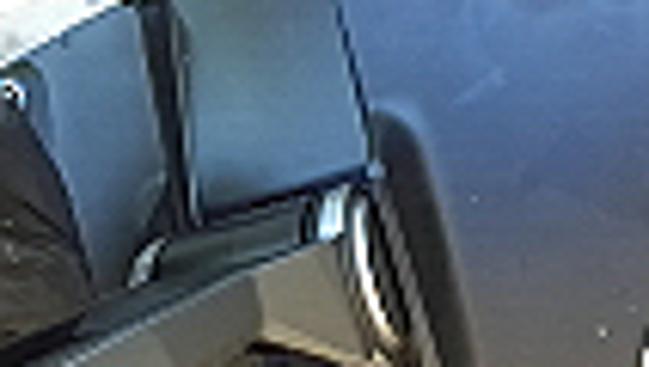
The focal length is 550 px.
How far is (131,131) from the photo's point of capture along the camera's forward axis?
54.5cm

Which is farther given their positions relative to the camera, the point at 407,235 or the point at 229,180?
the point at 229,180

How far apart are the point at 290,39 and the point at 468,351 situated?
1.019 feet

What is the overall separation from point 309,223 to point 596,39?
23.7 cm

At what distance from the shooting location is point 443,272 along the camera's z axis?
1.304ft

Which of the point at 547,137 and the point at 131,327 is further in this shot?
the point at 547,137

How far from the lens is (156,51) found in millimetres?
566

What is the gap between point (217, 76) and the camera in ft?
1.808

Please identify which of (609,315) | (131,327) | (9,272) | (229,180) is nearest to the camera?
(131,327)

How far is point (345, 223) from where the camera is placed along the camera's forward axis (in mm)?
357

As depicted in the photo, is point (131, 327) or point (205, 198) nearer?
point (131, 327)

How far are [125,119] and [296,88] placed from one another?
180 millimetres

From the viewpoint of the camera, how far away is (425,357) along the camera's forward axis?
0.380 m

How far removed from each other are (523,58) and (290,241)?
21.5 cm

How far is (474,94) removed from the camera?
411 millimetres

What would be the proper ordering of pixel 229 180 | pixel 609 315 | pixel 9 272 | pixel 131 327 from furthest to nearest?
pixel 229 180 > pixel 609 315 > pixel 9 272 > pixel 131 327

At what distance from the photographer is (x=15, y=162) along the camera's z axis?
0.331 meters

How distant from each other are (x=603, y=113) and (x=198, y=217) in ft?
1.173

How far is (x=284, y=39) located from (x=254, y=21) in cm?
4.5

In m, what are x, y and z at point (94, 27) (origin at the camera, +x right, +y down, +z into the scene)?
(-0.241, -0.165, 0.577)

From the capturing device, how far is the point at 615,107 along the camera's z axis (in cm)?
37.6

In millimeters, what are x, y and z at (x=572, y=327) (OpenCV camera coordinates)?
(166, 96, 372)

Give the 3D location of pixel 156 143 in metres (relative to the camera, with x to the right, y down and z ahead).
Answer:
(-0.163, -0.039, 0.536)
